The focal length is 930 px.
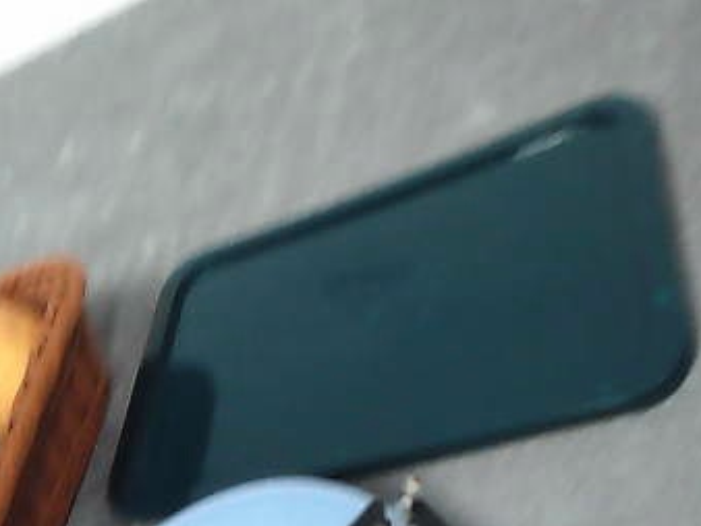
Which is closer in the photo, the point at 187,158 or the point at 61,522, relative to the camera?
the point at 61,522

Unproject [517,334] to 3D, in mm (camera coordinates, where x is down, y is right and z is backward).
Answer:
(28, 64, -357)

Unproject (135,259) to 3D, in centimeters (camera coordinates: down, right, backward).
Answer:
(-0.1, -12.5, -55.6)

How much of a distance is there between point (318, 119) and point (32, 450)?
24.5cm

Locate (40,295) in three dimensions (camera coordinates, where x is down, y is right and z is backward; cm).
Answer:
(1.6, -15.2, -47.0)

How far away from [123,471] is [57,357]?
0.198ft

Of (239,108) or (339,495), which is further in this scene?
(239,108)

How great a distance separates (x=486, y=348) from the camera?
0.36m

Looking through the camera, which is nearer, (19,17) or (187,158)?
(187,158)

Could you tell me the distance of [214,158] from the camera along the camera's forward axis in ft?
1.91

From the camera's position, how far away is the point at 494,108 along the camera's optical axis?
1.521 ft

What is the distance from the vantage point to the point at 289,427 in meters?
0.39

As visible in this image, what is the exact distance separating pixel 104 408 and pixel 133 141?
0.24 metres

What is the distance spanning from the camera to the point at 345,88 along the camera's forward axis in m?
0.55

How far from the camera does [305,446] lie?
379mm

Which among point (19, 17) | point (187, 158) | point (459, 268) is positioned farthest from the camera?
point (19, 17)

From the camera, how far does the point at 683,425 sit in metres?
0.30

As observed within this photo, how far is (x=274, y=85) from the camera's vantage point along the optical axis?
0.60 meters

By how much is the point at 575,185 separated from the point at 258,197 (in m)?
0.20

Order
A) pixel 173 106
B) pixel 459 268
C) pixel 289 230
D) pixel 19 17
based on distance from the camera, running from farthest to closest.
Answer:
pixel 19 17 > pixel 173 106 > pixel 289 230 > pixel 459 268

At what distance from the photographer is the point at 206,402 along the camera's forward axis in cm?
43.2

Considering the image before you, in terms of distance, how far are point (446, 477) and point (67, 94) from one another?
0.56 m

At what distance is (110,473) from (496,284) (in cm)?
19.8
